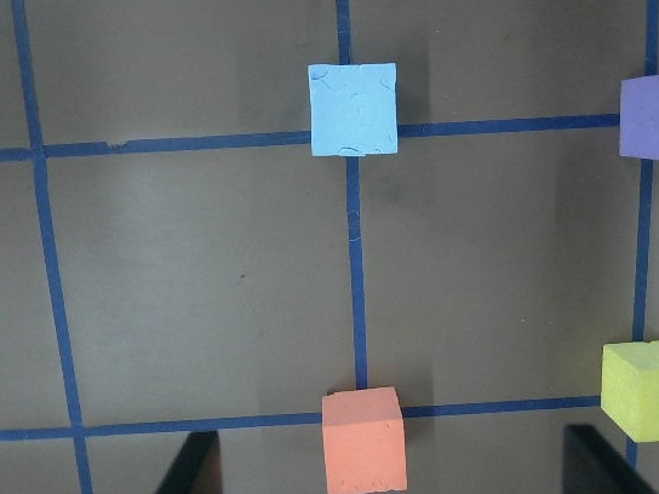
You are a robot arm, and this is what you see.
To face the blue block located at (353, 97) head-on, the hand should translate 8 mm to the left and 127 mm up.
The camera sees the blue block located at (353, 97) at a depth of 380 mm.
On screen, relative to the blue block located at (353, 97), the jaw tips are lower.
